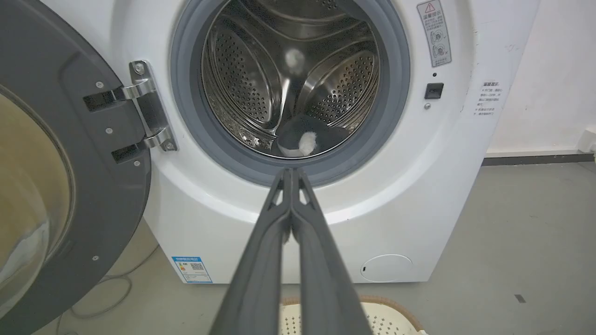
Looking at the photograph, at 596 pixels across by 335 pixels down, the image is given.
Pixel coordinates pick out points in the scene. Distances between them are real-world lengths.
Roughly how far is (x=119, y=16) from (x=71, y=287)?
15.29 inches

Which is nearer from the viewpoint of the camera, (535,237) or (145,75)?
(145,75)

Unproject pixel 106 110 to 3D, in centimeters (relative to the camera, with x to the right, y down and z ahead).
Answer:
(-23.9, -6.6, 28.0)

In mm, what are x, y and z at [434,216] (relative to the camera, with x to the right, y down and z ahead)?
(260, 102, 420)

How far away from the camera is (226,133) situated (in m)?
0.45

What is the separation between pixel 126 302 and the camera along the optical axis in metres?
0.58

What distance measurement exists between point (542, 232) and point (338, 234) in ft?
2.32

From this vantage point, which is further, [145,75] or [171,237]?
[171,237]

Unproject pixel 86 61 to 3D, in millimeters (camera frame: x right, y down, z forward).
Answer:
(-241, -117, 252)

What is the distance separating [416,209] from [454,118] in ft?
0.57

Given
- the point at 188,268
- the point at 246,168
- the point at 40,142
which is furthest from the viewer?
the point at 188,268

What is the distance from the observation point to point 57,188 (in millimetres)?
266

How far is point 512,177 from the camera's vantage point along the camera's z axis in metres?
0.88

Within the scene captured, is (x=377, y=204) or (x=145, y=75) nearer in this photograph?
(x=145, y=75)

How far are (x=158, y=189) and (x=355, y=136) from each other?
14.69 inches

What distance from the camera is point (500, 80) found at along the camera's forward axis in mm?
289

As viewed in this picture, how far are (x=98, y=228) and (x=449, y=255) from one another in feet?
2.60

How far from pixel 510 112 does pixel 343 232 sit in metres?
0.88

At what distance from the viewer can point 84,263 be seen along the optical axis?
32.1 cm

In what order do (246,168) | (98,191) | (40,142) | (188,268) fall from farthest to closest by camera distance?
(188,268), (246,168), (98,191), (40,142)

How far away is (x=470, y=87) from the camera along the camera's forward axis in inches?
11.67

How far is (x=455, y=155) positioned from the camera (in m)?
0.35

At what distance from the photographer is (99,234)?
32.2cm
